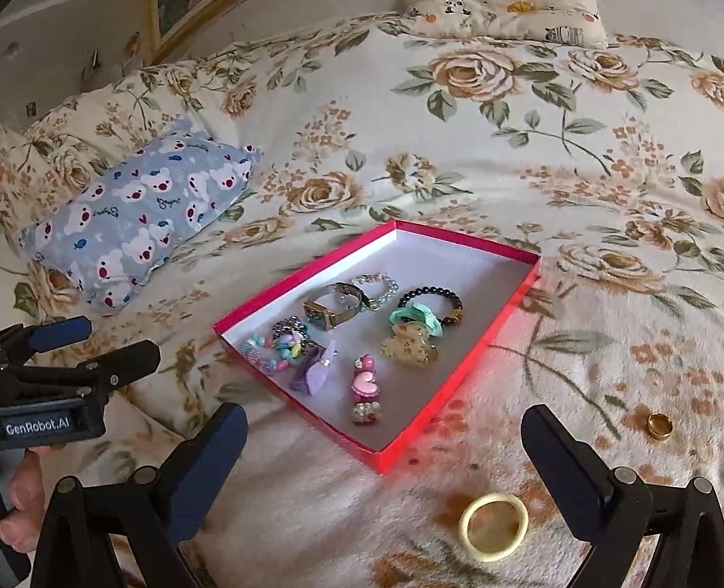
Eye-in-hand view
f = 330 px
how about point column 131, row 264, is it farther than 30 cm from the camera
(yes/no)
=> Yes.
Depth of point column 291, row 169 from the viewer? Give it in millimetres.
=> Around 691 mm.
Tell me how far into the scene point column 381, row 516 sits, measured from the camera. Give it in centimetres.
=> Around 15.1 cm.
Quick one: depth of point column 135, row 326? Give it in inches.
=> Around 16.7 in.
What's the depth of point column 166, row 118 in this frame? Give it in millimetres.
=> Around 729 mm.
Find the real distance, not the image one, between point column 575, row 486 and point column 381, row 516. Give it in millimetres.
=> Around 123 mm.
